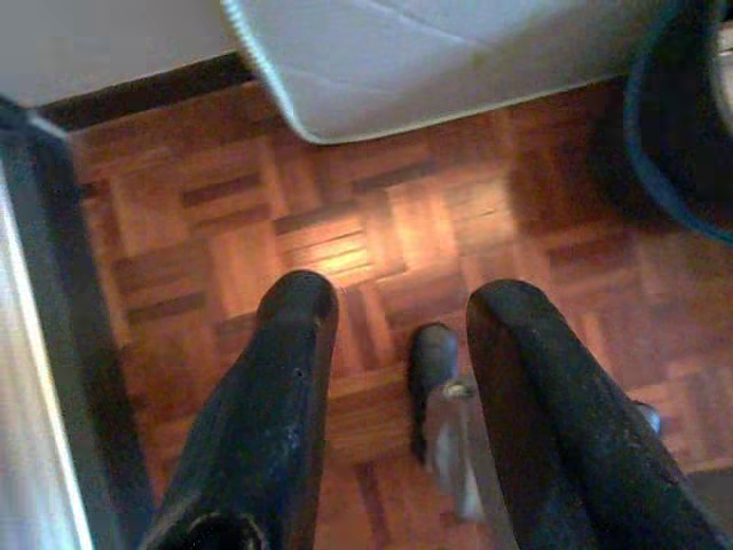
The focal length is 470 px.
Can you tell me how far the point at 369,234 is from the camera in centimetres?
64.5

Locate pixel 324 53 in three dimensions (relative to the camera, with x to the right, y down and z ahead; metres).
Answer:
(-0.036, -0.179, 0.375)

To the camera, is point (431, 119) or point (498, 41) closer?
point (498, 41)

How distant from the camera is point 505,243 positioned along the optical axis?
63.9 centimetres

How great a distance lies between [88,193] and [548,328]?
72.9 cm

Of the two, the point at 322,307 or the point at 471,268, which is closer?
the point at 322,307

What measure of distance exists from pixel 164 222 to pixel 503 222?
18.79 inches

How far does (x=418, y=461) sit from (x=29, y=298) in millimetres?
536

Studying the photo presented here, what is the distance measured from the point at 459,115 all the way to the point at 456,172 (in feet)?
0.25

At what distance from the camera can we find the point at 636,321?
2.083ft

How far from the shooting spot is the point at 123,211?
0.65 meters

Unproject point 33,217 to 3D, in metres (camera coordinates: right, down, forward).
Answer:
(-0.439, -0.073, 0.600)

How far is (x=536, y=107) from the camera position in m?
0.65

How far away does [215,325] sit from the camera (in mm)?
650

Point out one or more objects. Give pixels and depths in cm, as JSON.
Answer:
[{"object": "parquet floor", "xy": [378, 219], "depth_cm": 64.5}]

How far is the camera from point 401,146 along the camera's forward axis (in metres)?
0.65

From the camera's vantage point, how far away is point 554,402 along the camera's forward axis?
6.2cm

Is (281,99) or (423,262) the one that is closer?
(281,99)
